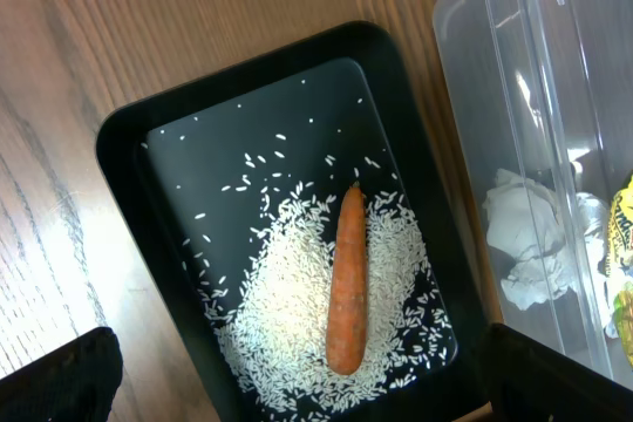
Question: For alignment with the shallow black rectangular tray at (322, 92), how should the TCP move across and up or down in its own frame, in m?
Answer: 0.019 to the right; 0.031 up

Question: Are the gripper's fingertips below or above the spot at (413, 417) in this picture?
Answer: above

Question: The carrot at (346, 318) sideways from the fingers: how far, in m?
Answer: 0.034 to the right

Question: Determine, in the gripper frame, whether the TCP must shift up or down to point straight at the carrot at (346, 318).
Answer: down

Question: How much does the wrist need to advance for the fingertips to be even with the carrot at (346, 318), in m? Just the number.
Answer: 0.128

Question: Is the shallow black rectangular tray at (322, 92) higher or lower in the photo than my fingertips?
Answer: higher

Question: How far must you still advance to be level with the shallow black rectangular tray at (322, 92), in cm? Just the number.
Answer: 20.1

